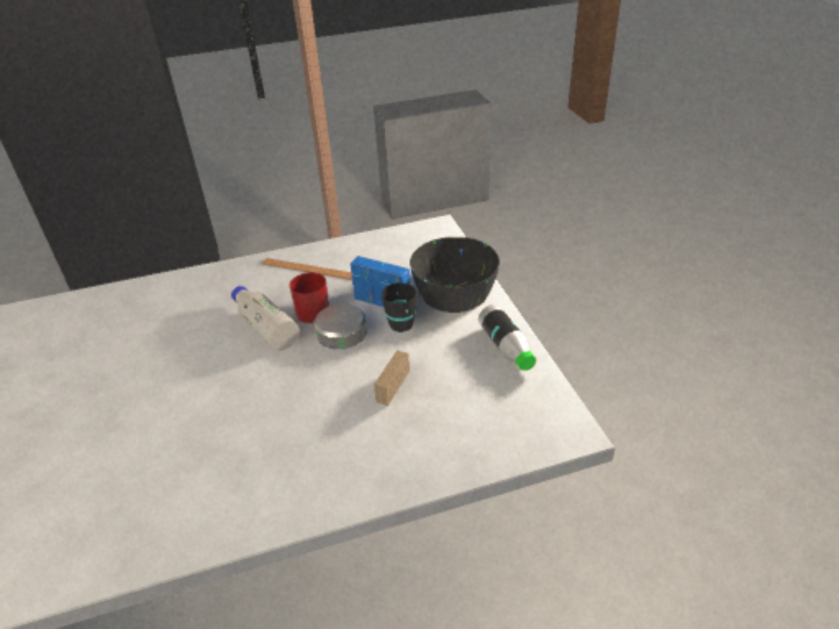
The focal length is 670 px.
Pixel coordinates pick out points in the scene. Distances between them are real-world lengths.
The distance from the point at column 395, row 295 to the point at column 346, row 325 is 0.10 m.
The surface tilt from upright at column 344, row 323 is 89°.
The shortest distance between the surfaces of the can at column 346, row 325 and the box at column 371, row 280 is 0.05 m.
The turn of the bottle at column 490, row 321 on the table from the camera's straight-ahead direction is 20°.
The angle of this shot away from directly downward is 51°.
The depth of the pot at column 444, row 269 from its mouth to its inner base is 0.06 m.
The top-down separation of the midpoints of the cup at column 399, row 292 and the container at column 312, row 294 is 0.16 m.
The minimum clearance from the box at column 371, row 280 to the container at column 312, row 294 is 0.05 m.
